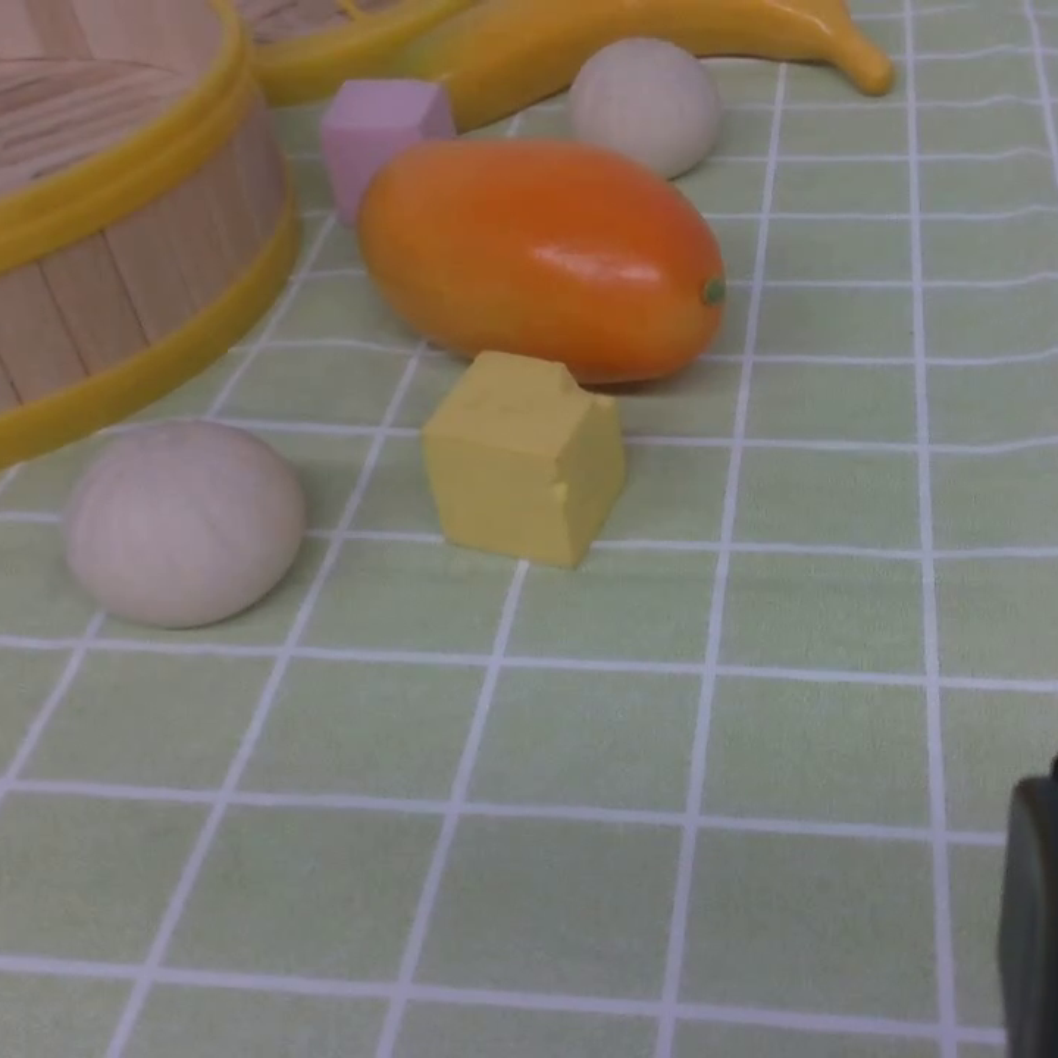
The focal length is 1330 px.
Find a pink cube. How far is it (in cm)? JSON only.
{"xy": [387, 115], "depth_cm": 42.2}
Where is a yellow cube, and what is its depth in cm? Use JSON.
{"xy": [523, 438], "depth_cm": 30.1}
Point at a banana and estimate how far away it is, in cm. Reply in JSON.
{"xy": [504, 56], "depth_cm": 48.6}
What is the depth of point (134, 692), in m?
0.300
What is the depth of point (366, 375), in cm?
38.3
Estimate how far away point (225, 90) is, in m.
0.379
